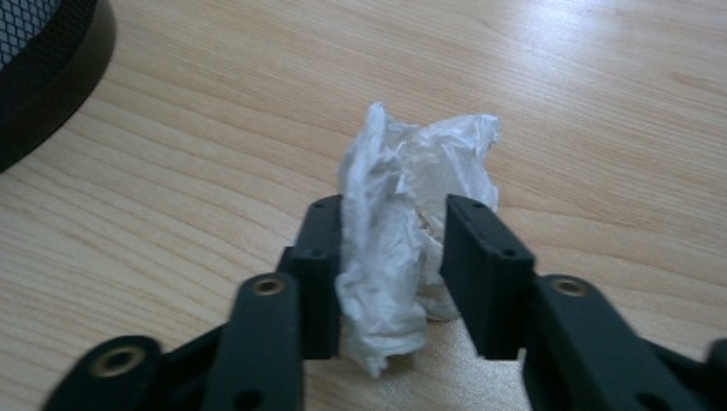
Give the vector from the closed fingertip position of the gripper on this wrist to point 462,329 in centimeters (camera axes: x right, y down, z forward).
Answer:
(1.9, 2.8, -1.0)

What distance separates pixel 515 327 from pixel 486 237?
0.018 m

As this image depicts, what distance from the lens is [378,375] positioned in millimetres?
102

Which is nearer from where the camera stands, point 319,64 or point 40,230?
point 40,230

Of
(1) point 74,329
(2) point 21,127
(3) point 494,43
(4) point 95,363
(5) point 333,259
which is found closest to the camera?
(4) point 95,363

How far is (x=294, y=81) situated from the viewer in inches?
6.54

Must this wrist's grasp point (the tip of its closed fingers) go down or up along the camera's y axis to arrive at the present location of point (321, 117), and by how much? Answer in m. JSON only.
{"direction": "up", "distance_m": 0.043}

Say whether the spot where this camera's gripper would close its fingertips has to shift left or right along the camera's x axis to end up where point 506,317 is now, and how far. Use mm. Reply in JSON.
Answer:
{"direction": "right", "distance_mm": 19}

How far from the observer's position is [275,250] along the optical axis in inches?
4.87

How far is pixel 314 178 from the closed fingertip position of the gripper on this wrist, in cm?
4.1

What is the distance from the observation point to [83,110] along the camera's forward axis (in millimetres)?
155

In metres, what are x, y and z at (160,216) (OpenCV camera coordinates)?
(-0.071, 0.004, 0.130)

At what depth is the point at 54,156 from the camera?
0.143 meters

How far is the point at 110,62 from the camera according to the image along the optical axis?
0.561ft

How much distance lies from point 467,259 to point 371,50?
132mm

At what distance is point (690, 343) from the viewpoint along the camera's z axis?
111 mm

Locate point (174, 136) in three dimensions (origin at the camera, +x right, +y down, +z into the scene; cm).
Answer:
(-7.6, -2.8, 14.9)

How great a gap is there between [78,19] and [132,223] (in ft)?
0.334

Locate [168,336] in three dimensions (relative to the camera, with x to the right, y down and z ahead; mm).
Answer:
(-57, 39, 109)

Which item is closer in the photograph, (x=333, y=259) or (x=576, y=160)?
(x=333, y=259)

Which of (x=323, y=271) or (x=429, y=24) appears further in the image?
(x=429, y=24)

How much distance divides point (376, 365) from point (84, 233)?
11.0 cm

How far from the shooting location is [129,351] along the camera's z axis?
0.183 feet

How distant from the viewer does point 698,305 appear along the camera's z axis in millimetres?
116

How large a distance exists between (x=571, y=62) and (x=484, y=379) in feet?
0.496

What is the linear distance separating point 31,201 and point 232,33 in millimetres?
112

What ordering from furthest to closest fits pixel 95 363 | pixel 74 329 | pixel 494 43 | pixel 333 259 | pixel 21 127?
1. pixel 494 43
2. pixel 21 127
3. pixel 74 329
4. pixel 333 259
5. pixel 95 363
